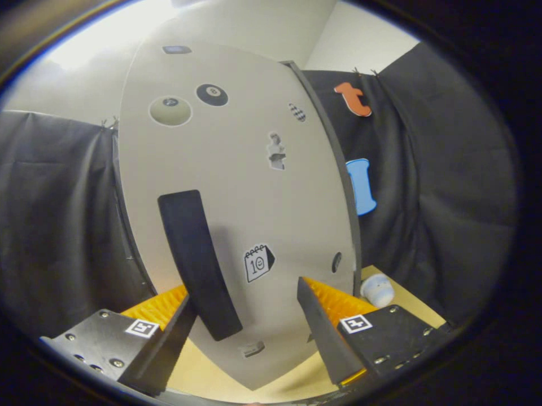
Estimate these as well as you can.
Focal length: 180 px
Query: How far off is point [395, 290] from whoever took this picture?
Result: Around 56.2 cm.
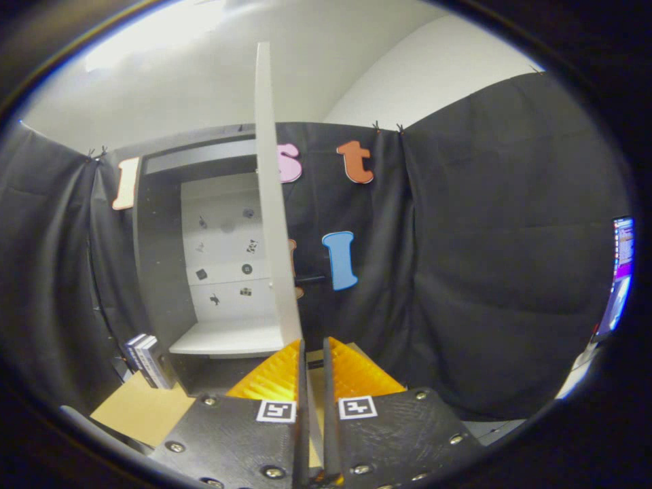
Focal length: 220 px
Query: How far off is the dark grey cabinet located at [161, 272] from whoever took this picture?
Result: Around 51.5 cm.
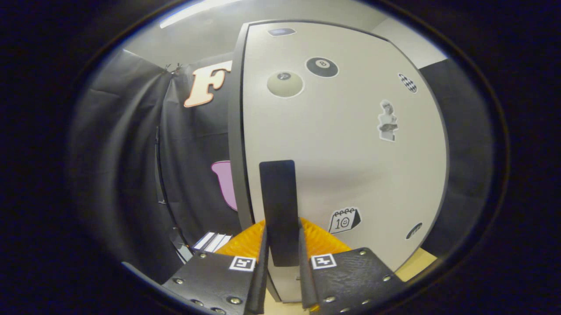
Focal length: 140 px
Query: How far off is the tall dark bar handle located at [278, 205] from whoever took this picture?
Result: Around 11.3 cm.
